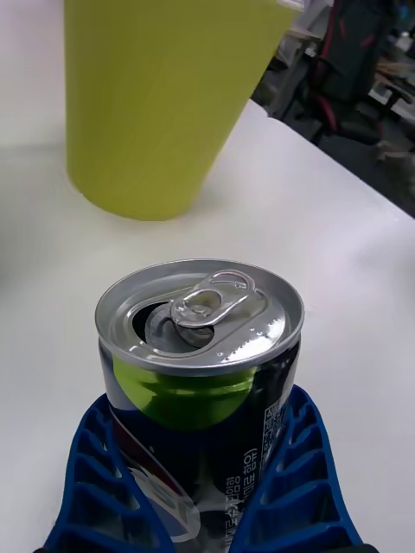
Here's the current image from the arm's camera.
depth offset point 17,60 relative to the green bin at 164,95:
24.2cm
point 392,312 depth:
42.9cm
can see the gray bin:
no
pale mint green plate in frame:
no
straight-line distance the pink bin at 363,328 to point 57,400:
not in frame
